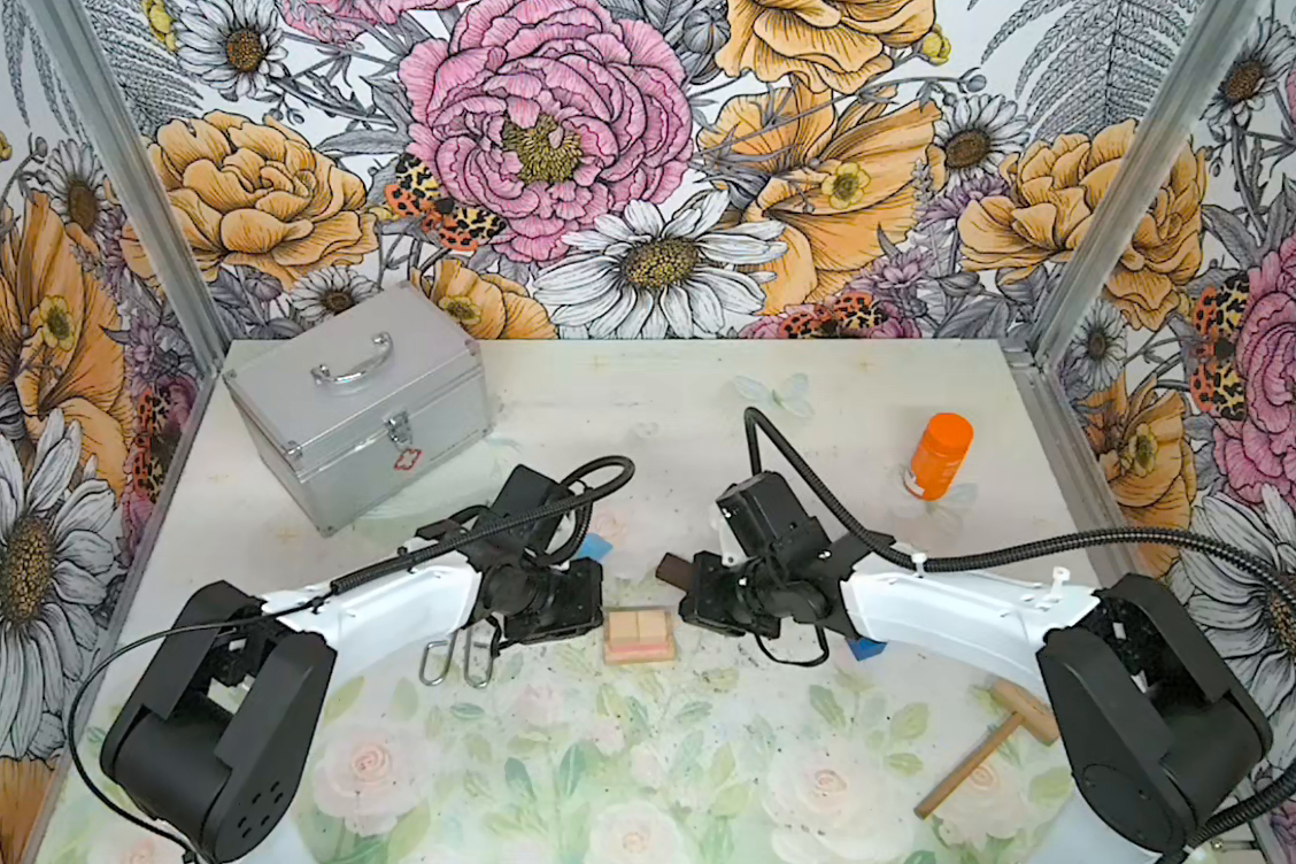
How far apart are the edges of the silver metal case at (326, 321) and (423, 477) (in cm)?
21.5
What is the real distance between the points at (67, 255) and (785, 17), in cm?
80.2
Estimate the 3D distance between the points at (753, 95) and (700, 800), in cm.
75.6
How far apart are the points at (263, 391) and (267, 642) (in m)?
0.526
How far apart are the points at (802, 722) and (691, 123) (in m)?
0.673
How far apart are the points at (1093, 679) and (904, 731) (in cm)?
45.5
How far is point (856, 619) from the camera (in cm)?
66.1
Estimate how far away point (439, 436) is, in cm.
100.8
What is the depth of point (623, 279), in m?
1.181
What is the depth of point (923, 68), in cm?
96.8
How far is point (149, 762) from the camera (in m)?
0.474
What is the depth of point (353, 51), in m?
0.939
